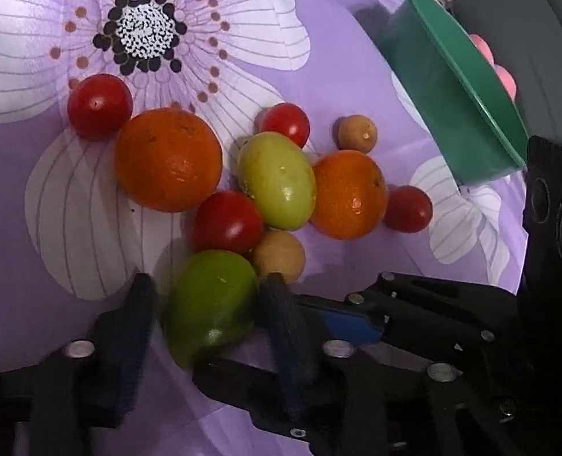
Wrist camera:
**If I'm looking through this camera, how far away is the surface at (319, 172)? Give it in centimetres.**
16.9

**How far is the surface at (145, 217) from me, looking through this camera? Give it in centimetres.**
13.2

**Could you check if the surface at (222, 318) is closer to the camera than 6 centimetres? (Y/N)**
N

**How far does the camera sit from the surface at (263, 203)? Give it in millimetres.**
149

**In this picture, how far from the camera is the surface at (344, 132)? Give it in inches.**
8.4

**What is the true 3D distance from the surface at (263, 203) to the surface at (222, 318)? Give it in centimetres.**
5.6

